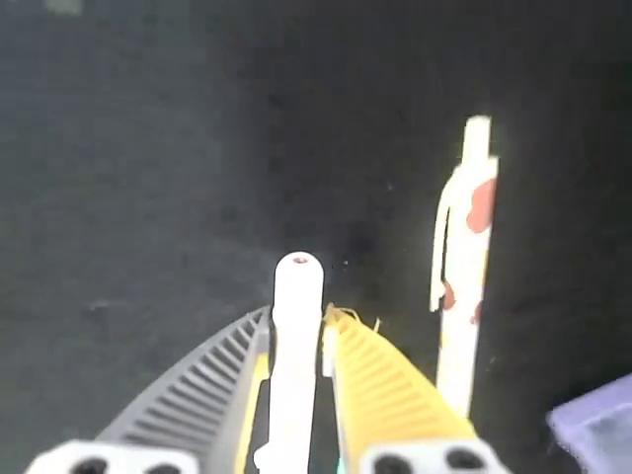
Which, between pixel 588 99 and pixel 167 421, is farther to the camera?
pixel 588 99

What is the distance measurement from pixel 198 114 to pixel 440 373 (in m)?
0.127

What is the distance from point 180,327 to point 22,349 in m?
0.062

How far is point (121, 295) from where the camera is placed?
0.518ft

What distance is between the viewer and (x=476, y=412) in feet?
0.591

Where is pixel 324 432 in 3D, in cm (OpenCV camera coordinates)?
(0.8, 8.2, 18.5)

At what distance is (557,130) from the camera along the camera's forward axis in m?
0.129

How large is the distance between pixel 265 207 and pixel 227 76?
0.133 feet

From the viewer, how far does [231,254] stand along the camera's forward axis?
0.493ft

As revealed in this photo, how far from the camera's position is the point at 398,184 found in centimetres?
13.7

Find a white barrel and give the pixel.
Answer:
(297, 286)

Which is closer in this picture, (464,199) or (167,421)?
(167,421)

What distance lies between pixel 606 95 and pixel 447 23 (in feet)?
0.165

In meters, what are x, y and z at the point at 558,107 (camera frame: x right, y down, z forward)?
(0.070, -0.035, 0.126)

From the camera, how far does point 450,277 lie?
0.152 metres

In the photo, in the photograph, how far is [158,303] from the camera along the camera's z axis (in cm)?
15.9

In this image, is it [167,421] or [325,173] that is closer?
[167,421]

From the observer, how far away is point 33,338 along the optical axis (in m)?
0.167
